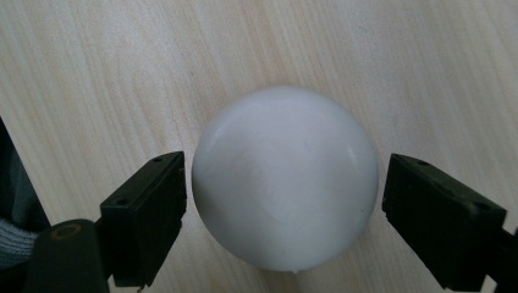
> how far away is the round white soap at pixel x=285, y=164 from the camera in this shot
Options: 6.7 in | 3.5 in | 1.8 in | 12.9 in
3.5 in
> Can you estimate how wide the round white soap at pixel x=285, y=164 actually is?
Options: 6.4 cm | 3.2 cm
6.4 cm
